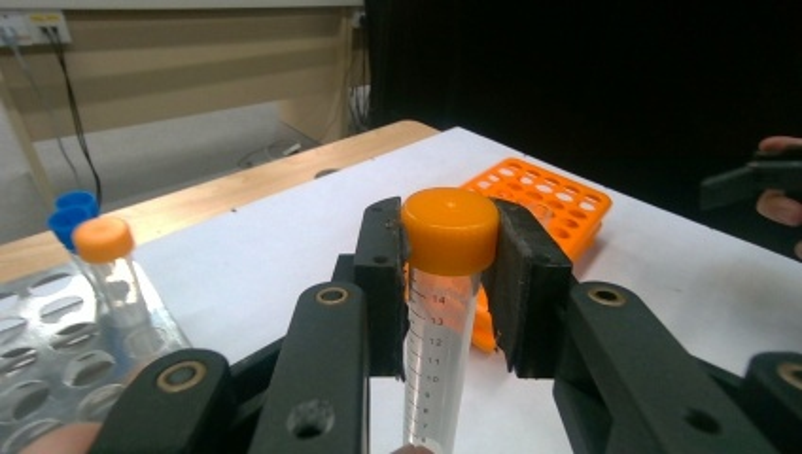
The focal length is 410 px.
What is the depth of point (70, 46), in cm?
116.2
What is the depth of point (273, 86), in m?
1.680
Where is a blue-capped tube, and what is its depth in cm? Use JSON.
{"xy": [70, 212], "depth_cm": 18.9}
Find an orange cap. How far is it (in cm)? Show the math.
Pixel: (451, 231)
Endpoints: (405, 231), (498, 231)
Size in pixels = 498 - 405 = 93 px
Actual size ≈ 2.1 cm
Distance = focal length × actual size / size in pixels = 410 × 2.1 / 93 = 9.3 cm
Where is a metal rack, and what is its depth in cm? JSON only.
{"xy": [48, 331], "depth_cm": 19.6}
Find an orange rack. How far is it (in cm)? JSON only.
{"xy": [558, 193], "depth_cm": 42.5}
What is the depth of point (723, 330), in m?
0.349
